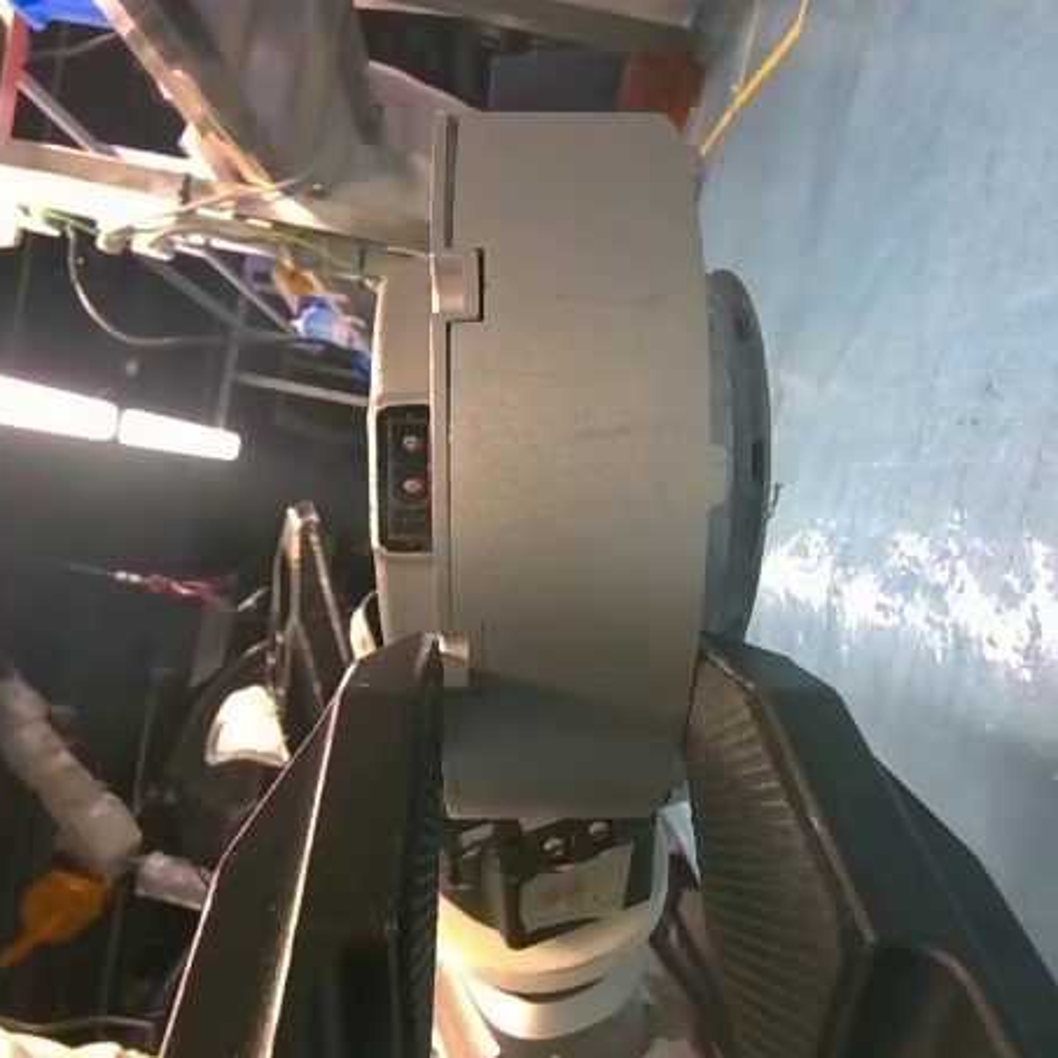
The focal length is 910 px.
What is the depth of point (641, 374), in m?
0.09
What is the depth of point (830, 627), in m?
0.30
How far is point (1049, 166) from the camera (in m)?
0.20
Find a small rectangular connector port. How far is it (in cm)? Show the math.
Position in the image: (402, 426)
Edge pixels: (404, 407), (404, 552)
Size in pixels = 552 - 407 = 145 px
True size ≈ 1.6 cm
Distance = focal length × true size / size in pixels = 910 × 1.6 / 145 = 10.0 cm
